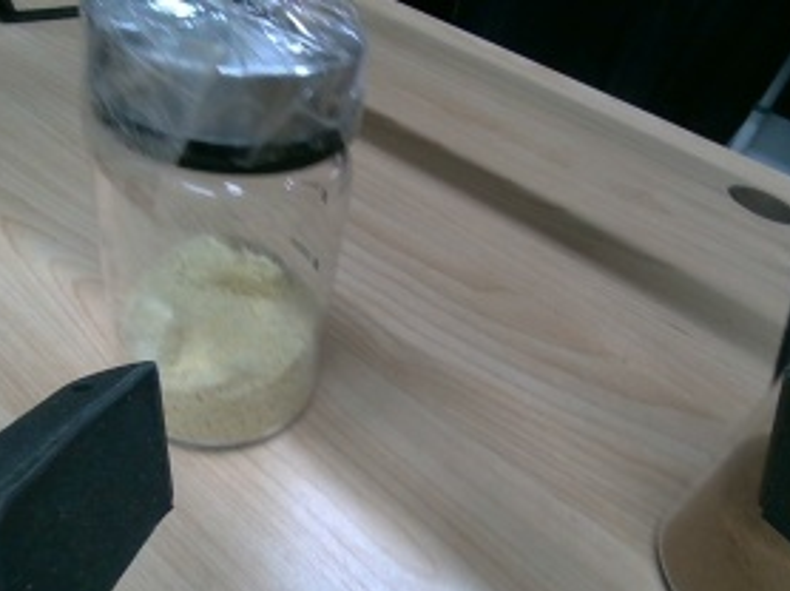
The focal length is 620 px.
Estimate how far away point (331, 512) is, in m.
0.168
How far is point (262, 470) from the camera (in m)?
0.173
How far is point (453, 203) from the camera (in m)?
0.315
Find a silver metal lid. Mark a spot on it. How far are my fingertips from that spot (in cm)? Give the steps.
Where the fingertips would meet: pixel (456, 376), depth ≈ 11.2 cm
Silver metal lid: pixel (223, 78), depth ≈ 10.6 cm
Forward = object depth - fingertip depth = 10.6 - 11.2 = -0.6 cm
Right of the fingertips ≈ -4.1 cm
Down from the fingertips ≈ -5.2 cm
Total distance = √(forward² + right² + down²) = √((-0.6)² + (-4.1)² + (-5.2)²) = 6.6 cm
